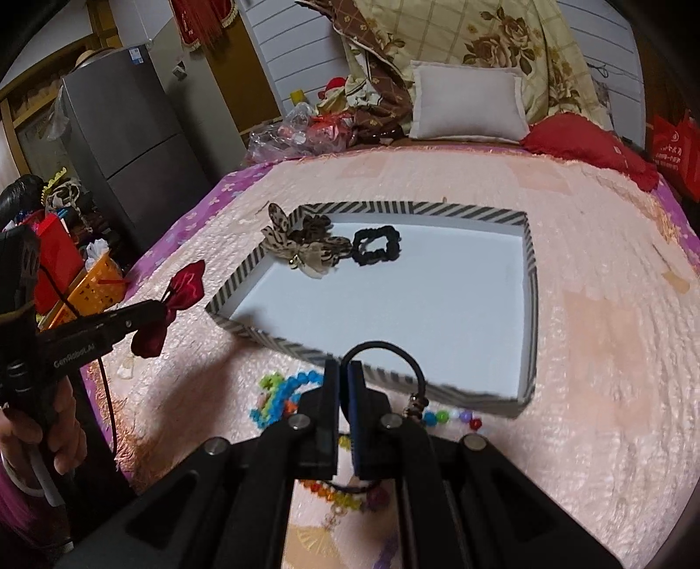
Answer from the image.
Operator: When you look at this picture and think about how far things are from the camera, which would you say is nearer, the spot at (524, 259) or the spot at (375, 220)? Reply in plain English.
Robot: The spot at (524, 259) is nearer the lens.
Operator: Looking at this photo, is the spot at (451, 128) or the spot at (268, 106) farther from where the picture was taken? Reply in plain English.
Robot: The farther one is the spot at (268, 106).
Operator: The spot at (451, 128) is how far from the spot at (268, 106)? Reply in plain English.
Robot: Around 95.3 cm, point to point.
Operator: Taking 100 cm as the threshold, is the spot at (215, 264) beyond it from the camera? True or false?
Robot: false
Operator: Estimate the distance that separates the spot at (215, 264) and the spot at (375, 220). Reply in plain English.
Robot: It comes to 28.8 cm.
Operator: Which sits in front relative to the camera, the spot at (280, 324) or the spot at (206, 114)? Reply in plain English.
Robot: Going with the spot at (280, 324).
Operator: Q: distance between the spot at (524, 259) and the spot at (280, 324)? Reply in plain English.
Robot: Somewhere around 27.4 cm.
